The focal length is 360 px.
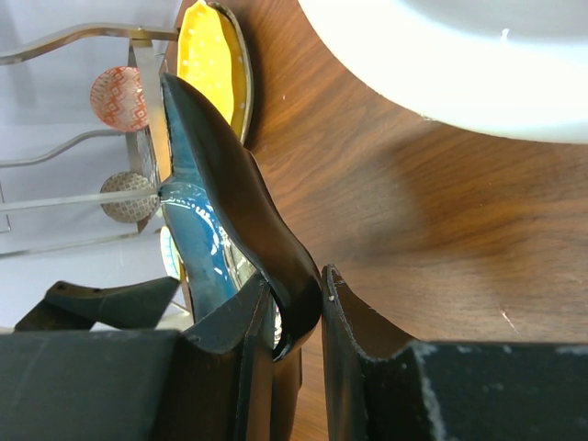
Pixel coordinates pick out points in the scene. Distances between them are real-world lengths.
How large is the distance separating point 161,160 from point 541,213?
50.6cm

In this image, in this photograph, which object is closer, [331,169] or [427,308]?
[427,308]

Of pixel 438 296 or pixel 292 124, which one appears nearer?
pixel 438 296

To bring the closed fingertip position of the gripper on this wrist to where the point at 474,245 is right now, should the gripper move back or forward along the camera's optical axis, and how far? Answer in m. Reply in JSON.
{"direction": "forward", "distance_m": 0.081}

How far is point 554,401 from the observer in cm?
3.0

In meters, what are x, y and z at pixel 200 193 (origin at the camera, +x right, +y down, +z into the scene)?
(-0.047, -0.015, 0.169)

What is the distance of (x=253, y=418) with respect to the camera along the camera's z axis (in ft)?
0.246

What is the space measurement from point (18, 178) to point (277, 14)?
730 mm

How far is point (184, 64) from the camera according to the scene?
512 mm

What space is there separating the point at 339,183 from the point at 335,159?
0.022 m

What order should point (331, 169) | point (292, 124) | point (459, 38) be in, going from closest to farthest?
point (459, 38) < point (331, 169) < point (292, 124)

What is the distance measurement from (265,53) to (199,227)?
287 millimetres

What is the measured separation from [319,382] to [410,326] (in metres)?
0.185

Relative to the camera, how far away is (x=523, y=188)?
0.199 metres

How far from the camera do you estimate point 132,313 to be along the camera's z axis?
1.079 feet

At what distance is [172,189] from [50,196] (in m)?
0.799

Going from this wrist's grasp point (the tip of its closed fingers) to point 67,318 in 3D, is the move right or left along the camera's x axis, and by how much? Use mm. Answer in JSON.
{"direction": "left", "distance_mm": 206}

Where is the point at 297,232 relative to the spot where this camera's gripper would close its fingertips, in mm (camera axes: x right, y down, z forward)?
(-3, -10, 255)

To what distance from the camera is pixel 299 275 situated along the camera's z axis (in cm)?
13.5

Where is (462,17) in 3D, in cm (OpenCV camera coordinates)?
(3.4, -4.4, 7.6)

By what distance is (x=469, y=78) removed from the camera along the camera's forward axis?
0.219ft

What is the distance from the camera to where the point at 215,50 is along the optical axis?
1.436ft

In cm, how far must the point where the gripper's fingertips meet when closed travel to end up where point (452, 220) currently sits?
13.8

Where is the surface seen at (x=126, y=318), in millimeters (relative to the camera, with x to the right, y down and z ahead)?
(-161, 85, 330)

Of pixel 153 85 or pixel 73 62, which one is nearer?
pixel 153 85

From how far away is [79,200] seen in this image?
0.470m

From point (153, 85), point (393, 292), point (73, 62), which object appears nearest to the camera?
point (393, 292)
